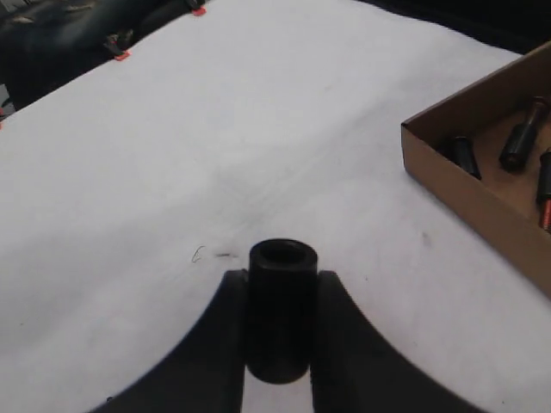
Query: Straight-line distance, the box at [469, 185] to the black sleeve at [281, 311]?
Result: 8.4 inches
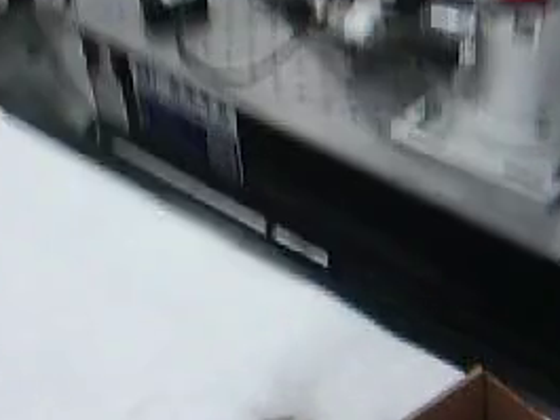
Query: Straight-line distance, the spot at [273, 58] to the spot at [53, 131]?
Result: 8.8 inches
